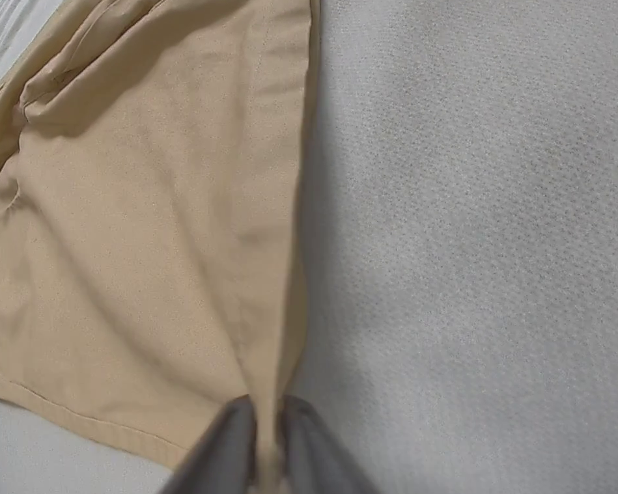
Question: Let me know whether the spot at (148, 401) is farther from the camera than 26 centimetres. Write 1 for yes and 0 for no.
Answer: 0

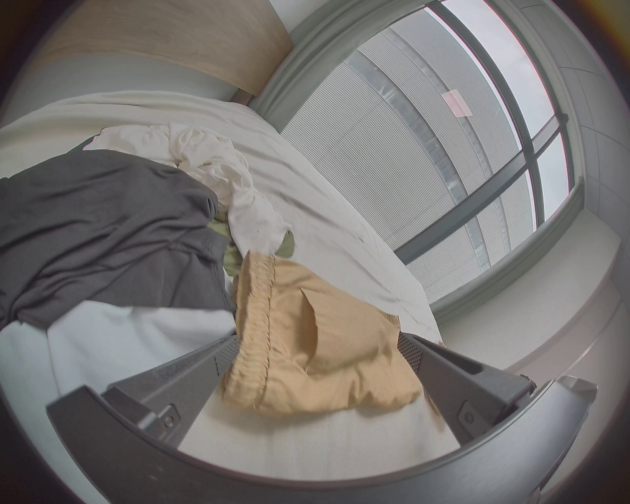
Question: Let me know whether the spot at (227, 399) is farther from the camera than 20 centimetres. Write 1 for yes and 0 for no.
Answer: 0

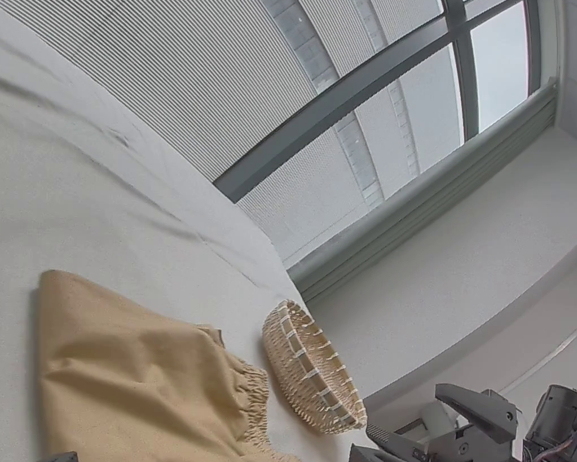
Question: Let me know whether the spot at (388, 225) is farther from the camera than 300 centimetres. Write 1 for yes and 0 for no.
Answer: 0

